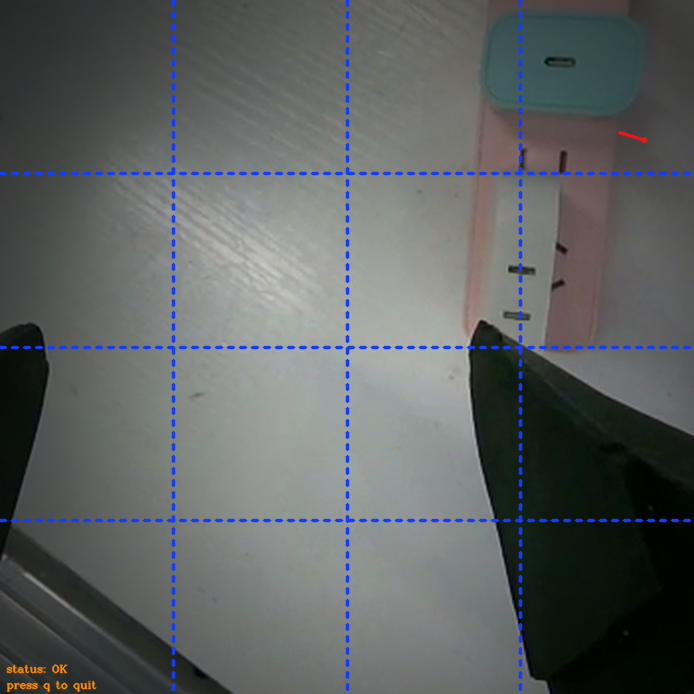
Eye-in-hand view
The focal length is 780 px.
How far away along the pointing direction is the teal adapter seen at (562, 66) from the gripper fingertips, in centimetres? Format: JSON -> {"estimate_cm": 9.7}
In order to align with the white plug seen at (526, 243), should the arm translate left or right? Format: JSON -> {"estimate": "right"}
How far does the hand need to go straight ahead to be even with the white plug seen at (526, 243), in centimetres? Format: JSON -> {"estimate_cm": 5.5}
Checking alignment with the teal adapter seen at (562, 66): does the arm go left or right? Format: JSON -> {"estimate": "right"}
